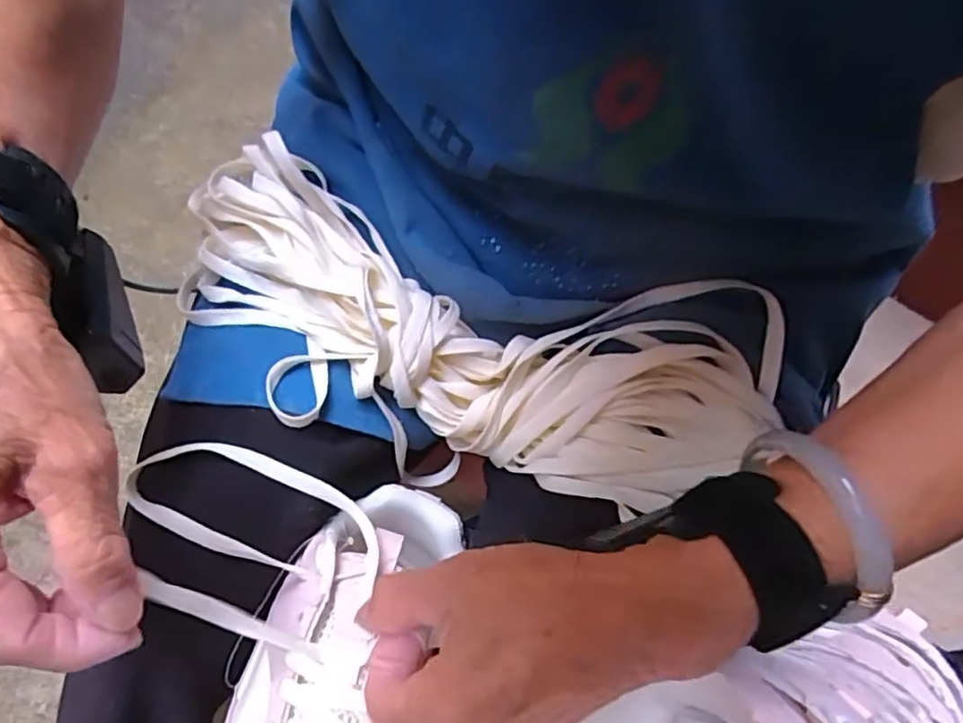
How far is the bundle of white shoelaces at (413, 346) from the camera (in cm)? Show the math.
Edge pixels: (202, 242), (779, 426)
True size ≈ 32.1 cm
Size in the image = √((779 − 202)² + (426 − 242)²) = 606 px
Focal length ≈ 660 px
Distance from the camera = focal length × true size ÷ size in the image = 660 × 32.1 ÷ 606 = 35.0 cm
